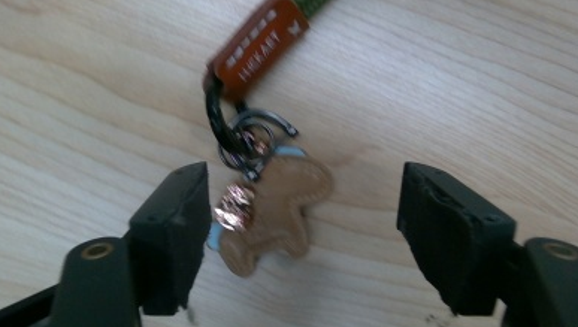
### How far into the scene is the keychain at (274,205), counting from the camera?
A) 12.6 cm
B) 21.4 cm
A

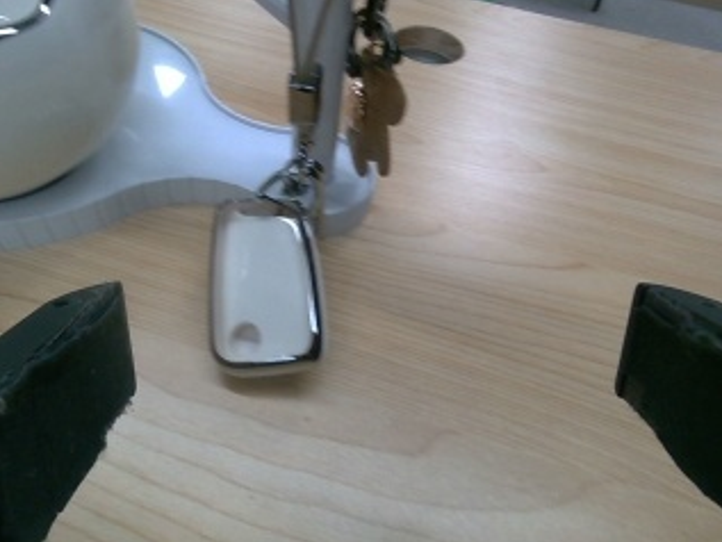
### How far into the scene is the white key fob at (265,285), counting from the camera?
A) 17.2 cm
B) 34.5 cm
A

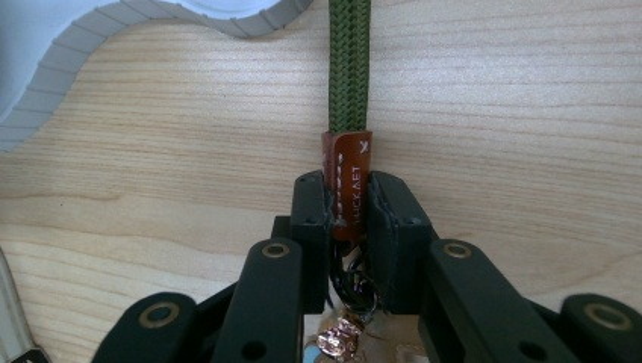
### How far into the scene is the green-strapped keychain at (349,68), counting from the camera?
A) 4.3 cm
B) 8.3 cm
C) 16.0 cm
B

